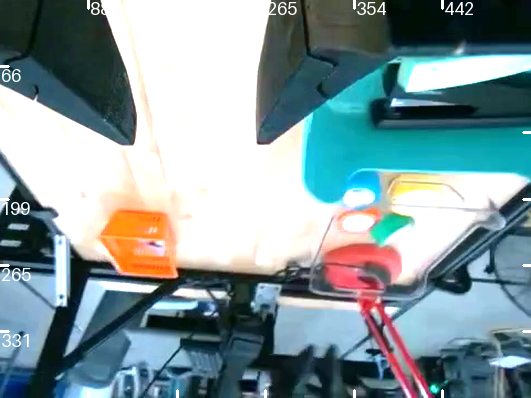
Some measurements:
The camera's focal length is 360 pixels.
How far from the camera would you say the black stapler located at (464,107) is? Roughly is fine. The z-distance from the camera to the black stapler located at (464,107) is 364 millimeters.
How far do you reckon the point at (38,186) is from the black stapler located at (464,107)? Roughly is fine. The estimated distance from the black stapler located at (464,107) to the point at (38,186) is 583 millimeters.
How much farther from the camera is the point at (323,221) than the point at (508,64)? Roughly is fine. The distance from the camera to the point at (323,221) minus the distance to the point at (508,64) comes out to 295 millimeters.
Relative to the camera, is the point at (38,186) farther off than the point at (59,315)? no
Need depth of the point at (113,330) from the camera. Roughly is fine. The camera is separated from the point at (113,330) by 696 millimeters.
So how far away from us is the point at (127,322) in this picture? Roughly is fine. The point at (127,322) is at a depth of 710 millimeters.
